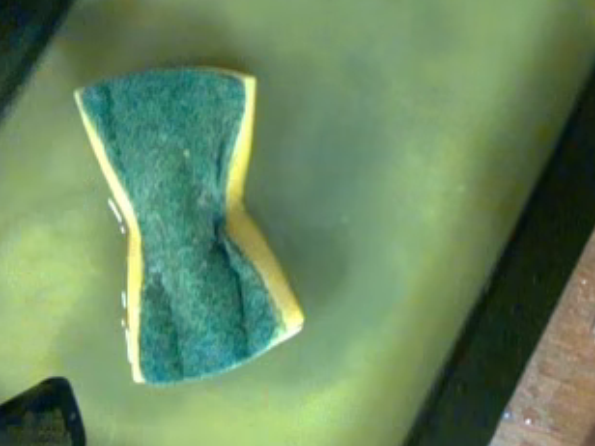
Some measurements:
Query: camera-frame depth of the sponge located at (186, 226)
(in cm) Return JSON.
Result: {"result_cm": 19.0}
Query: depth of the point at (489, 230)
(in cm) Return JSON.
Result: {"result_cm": 23.3}
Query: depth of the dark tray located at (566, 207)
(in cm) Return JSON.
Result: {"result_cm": 21.0}
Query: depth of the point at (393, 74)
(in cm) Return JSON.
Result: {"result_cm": 22.4}
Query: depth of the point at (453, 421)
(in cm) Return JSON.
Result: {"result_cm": 21.5}
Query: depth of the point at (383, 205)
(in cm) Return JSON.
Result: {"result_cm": 22.7}
